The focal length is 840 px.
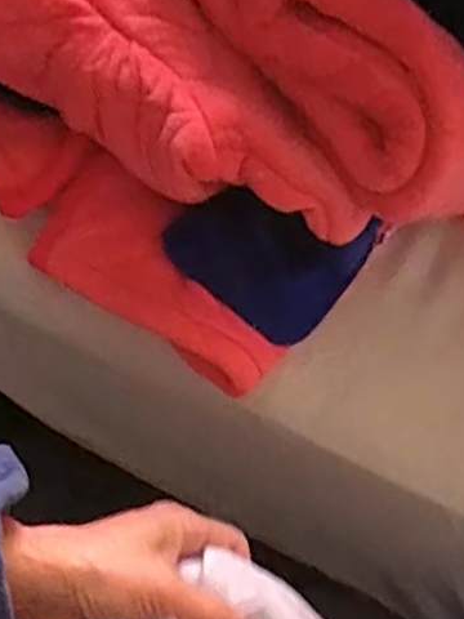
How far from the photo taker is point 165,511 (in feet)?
1.413

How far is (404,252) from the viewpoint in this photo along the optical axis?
1.912ft

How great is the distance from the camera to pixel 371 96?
44.1 centimetres

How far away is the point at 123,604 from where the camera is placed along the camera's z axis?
392 mm

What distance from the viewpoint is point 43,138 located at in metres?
0.550

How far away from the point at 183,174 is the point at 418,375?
19.6cm

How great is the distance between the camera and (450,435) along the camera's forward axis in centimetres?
52.3

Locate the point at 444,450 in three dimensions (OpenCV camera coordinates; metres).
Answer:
(0.131, 0.087, 0.520)

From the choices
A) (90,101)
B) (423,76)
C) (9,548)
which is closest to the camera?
(9,548)

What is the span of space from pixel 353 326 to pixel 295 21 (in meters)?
0.189

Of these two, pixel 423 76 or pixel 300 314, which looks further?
pixel 300 314

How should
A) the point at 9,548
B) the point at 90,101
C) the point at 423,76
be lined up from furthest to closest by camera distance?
the point at 90,101, the point at 423,76, the point at 9,548

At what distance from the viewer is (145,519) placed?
1.391 feet

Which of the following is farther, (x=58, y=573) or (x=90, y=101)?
(x=90, y=101)

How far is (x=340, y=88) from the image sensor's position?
0.454 metres

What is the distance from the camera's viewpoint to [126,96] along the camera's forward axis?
48.5 cm

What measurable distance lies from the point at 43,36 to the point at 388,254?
0.859 feet

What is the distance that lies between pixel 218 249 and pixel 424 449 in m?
0.177

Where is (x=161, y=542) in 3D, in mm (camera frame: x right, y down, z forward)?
(-36, 119, 421)

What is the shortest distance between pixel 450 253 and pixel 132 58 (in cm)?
25.1

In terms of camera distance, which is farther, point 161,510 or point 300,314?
point 300,314

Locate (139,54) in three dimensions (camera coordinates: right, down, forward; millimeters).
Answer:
(-53, -146, 490)

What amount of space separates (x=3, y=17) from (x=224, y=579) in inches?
13.45
